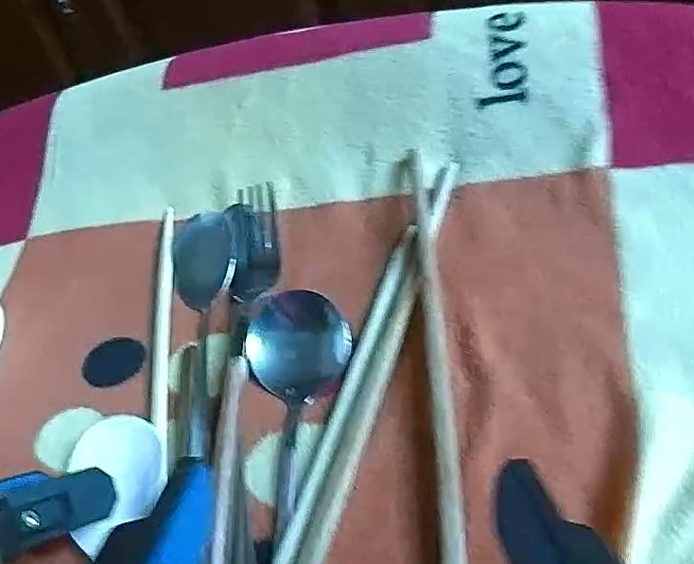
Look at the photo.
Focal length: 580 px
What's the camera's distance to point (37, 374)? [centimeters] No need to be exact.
26
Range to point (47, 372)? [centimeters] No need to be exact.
26
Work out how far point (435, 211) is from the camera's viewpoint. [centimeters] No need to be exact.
25
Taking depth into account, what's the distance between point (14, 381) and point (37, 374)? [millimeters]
16
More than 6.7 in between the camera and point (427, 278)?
Yes
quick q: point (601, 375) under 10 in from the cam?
Yes
